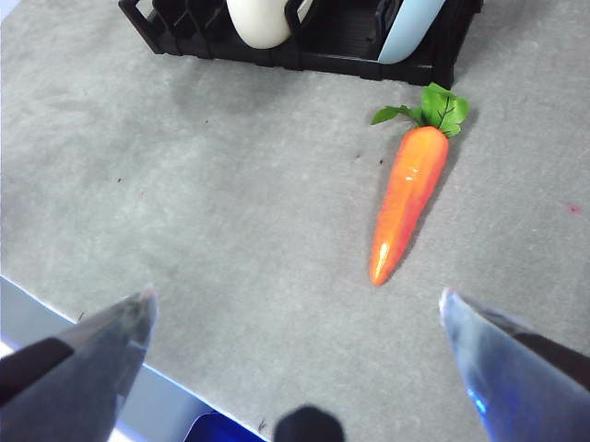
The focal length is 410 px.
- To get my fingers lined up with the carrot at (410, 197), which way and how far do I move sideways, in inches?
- 3.5in right.
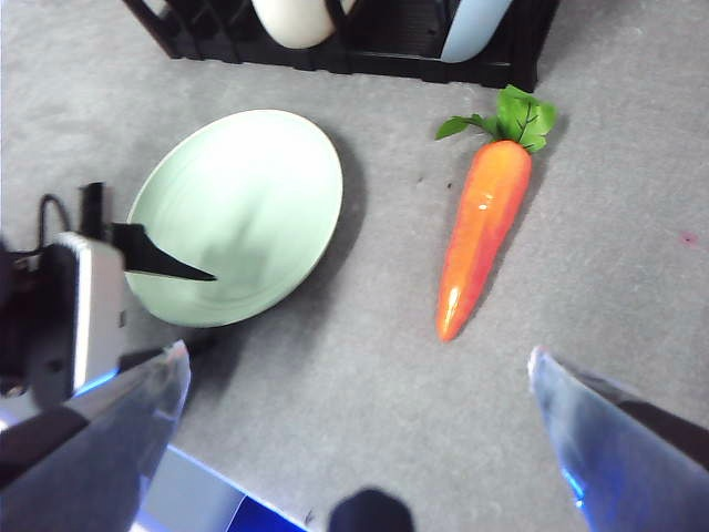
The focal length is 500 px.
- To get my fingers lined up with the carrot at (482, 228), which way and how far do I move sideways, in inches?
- 3.1in right.
